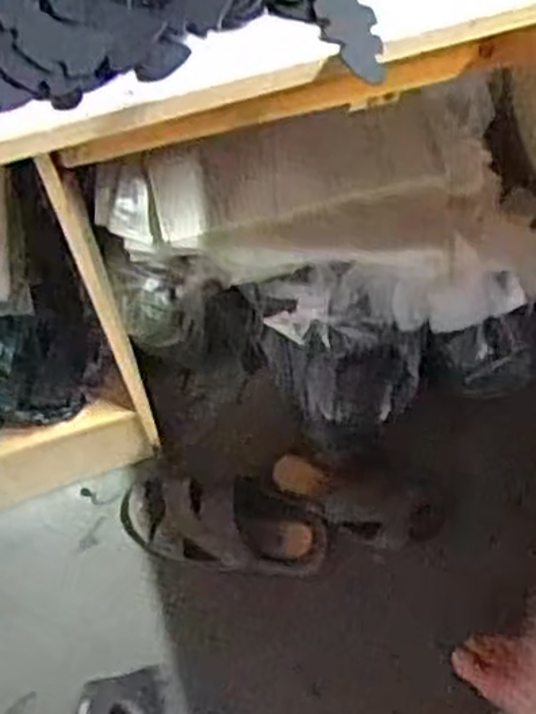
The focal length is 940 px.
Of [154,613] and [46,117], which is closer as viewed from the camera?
[46,117]

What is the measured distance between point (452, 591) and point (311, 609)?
181 millimetres

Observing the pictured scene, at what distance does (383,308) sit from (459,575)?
355mm

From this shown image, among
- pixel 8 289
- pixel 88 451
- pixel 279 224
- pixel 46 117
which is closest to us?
pixel 46 117

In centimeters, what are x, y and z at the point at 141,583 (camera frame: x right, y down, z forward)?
(-16.2, 29.3, 123.7)

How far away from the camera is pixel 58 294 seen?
3.534 ft

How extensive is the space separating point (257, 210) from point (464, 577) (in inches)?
20.76

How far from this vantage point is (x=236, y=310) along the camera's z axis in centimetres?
126.1

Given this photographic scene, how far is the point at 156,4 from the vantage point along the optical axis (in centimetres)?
65.4

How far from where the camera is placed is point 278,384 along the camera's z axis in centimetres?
130.3

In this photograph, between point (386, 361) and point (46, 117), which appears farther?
point (386, 361)

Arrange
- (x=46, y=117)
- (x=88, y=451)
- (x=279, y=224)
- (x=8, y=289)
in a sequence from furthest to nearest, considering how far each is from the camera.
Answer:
(x=88, y=451)
(x=279, y=224)
(x=8, y=289)
(x=46, y=117)

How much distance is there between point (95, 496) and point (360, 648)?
0.405 meters

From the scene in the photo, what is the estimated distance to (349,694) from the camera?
46.32 inches

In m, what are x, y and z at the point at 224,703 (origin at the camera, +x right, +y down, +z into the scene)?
(-0.054, 0.434, 1.189)

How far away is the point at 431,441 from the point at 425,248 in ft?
0.912

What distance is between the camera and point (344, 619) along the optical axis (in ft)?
3.929

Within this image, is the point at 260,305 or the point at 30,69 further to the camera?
the point at 260,305

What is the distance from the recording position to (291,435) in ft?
4.328

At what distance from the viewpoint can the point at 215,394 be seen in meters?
1.311

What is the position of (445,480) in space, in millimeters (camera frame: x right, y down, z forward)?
(234, 162, 1220)

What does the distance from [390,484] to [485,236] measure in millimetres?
341

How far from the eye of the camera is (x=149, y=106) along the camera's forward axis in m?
0.660
